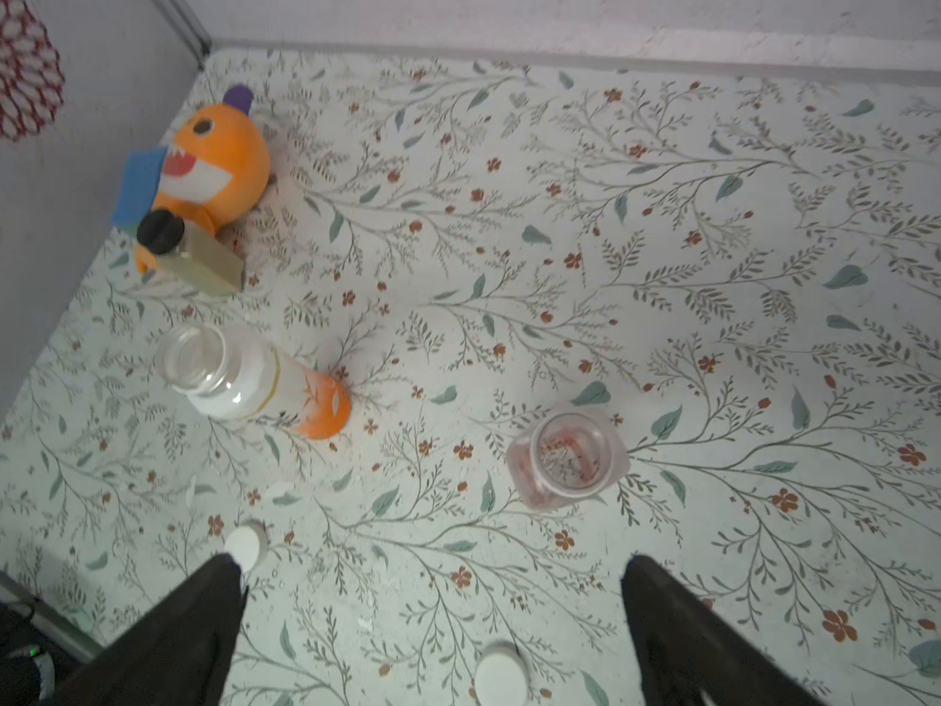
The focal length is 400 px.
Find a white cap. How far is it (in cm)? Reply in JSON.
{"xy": [499, 680], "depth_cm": 29.7}
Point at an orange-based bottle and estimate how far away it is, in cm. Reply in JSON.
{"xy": [235, 376], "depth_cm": 24.9}
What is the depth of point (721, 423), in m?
0.323
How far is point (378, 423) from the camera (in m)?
0.390
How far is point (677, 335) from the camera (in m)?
0.351
